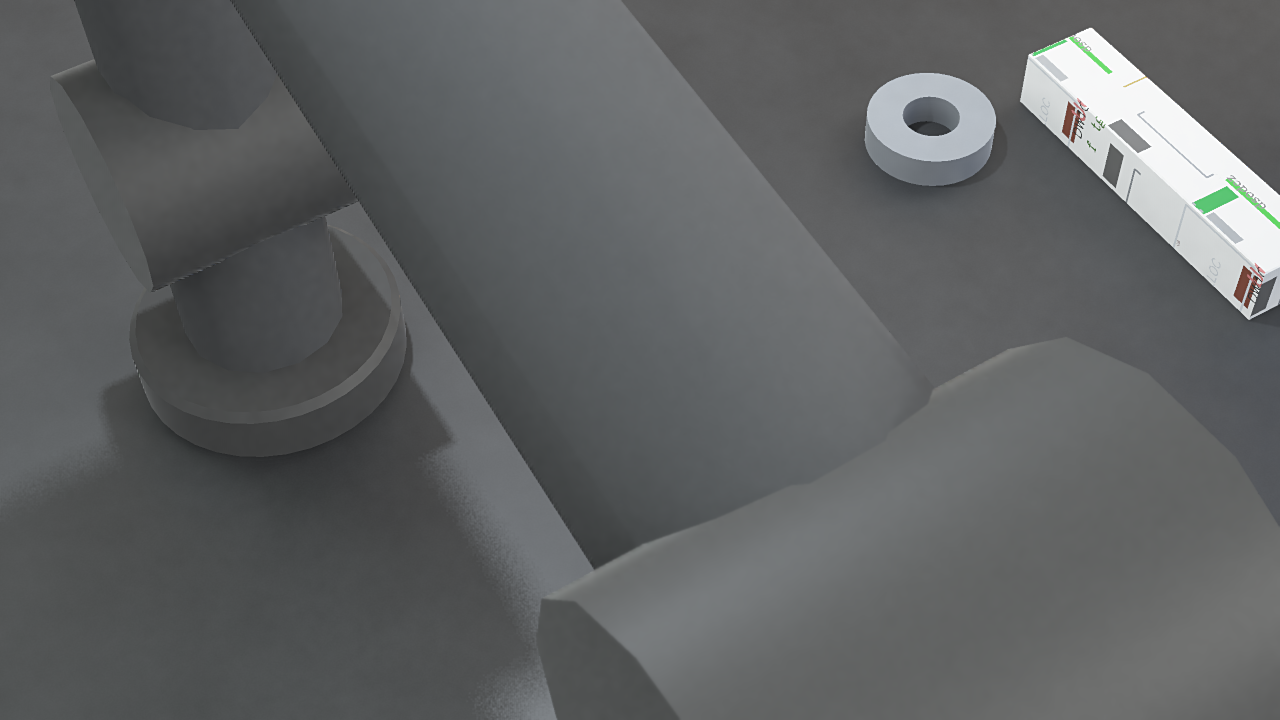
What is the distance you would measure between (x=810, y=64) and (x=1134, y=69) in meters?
0.19

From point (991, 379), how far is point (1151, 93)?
72.1cm

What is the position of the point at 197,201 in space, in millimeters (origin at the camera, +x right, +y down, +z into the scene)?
(-191, -68, 811)

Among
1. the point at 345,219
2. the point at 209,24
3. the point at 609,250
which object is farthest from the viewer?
the point at 345,219

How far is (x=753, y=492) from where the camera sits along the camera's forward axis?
1.158ft

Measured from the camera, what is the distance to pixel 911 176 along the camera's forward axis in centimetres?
104.5

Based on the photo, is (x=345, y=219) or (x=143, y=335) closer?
(x=143, y=335)

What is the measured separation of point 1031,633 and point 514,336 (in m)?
0.13

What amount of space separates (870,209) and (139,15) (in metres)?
0.43

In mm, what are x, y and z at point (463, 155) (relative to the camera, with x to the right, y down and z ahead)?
(-38, -44, 406)

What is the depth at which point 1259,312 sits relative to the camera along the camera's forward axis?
981 millimetres

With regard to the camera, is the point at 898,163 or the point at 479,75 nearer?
the point at 479,75

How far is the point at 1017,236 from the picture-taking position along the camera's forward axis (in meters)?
1.02

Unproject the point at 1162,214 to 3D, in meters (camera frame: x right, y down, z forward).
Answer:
(0.280, -0.078, 1.010)

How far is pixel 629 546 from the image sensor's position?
369 millimetres

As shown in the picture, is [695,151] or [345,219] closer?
[695,151]

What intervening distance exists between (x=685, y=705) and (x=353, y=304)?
668 millimetres

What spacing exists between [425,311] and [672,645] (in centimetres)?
69.4

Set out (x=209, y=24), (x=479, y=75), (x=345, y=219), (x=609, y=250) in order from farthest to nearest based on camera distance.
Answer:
(x=345, y=219) > (x=209, y=24) > (x=479, y=75) > (x=609, y=250)

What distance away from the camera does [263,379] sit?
0.93m

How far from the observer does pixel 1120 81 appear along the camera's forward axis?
104.4 centimetres

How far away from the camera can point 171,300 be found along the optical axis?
0.96 m

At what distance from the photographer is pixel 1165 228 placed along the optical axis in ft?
3.32
